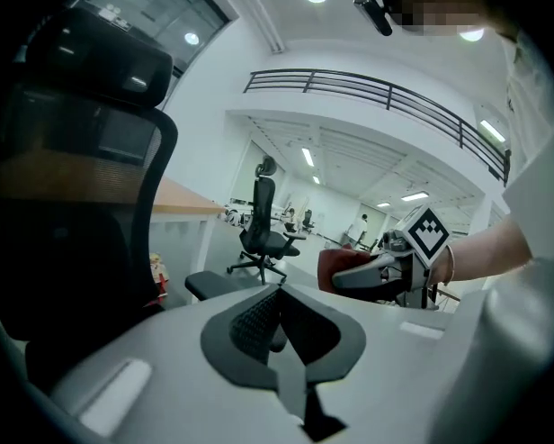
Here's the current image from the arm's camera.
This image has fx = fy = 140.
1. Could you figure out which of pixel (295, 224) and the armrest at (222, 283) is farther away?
Pixel (295, 224) is the farther one.
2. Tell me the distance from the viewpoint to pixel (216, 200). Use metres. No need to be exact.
The depth is 3.4 meters.
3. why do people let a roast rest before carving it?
resting helps the meat hold on to more of its juices when it's cut.
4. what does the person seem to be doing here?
working with hand-held grippers
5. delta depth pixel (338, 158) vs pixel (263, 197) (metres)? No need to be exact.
About 2.3 meters further away.
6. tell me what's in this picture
it's a wide-angle view of a bright white office with black mesh chairs, a railed upper level, a black gripper in front and someone's arm by a second device with a black and white marker on it.
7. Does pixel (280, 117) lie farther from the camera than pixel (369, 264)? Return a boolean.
True
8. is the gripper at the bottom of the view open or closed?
it looks closed, with the tips of its black fingers together.
